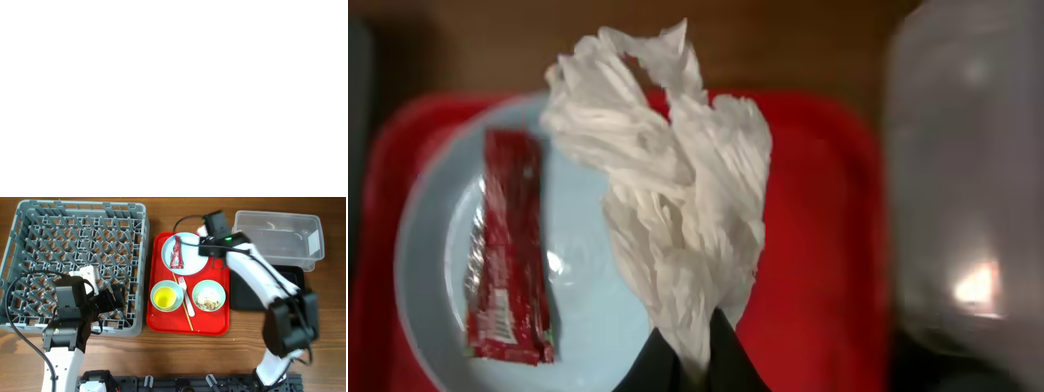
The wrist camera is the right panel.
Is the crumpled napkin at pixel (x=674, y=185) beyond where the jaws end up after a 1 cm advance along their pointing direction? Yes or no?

yes

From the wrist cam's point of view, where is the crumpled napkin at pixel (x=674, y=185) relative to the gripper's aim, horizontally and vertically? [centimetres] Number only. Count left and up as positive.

(0.5, 3.1)

